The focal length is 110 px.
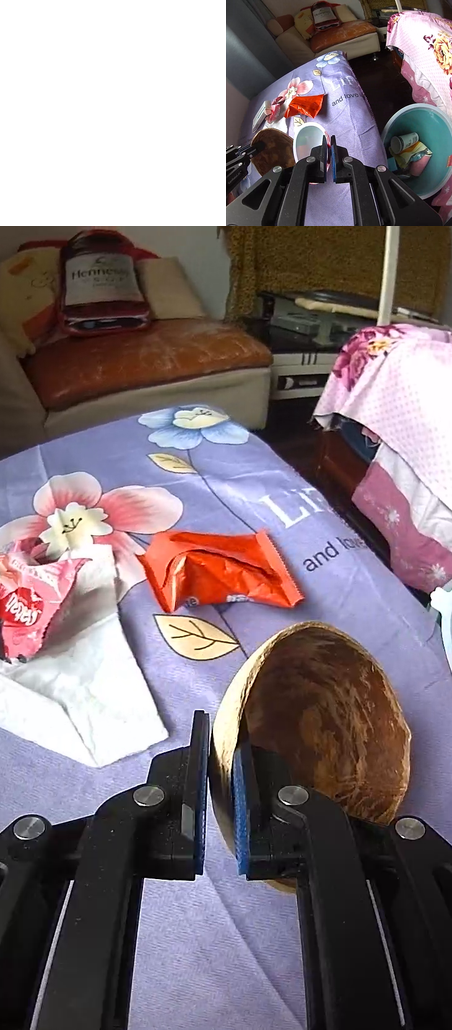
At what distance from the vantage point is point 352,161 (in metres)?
0.077

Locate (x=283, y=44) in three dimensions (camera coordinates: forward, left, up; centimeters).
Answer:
(68.0, 46.0, 58.6)

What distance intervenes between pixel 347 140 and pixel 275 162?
0.151 metres

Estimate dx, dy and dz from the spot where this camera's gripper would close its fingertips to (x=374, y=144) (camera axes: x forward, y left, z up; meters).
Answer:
(0.046, -0.075, -0.020)

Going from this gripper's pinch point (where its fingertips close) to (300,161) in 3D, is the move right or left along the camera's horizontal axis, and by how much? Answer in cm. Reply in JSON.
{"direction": "left", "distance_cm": 1.7}

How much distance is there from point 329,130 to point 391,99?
0.727 meters

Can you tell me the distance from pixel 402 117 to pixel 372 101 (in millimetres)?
608

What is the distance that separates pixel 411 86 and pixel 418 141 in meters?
0.347

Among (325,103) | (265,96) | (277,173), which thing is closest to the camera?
(277,173)

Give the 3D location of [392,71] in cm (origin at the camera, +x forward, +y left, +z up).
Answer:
(90.1, -54.1, 40.7)

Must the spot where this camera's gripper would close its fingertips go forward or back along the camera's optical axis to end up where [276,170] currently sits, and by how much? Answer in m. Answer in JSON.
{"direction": "back", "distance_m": 0.069}

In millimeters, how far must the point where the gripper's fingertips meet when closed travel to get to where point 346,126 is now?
86

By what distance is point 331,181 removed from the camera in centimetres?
16.3

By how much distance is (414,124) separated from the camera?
281mm

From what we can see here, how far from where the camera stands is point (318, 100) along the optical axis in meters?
0.261

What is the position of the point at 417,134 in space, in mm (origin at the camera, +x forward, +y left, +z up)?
(311, -292, -79)

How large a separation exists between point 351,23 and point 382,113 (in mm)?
952

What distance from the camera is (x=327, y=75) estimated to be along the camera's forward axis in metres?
0.318

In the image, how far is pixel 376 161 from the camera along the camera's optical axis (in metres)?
0.158

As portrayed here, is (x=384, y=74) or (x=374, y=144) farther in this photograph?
(x=384, y=74)

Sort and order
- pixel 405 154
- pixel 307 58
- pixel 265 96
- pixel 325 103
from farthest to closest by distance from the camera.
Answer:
pixel 307 58 → pixel 265 96 → pixel 405 154 → pixel 325 103

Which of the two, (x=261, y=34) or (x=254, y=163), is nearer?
(x=254, y=163)

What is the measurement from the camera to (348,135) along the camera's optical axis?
199 millimetres

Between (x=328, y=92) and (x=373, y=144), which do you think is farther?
(x=328, y=92)

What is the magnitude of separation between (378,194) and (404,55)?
24.40 inches

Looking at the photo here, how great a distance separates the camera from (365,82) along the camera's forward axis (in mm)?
954

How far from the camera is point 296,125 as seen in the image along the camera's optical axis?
0.839 ft
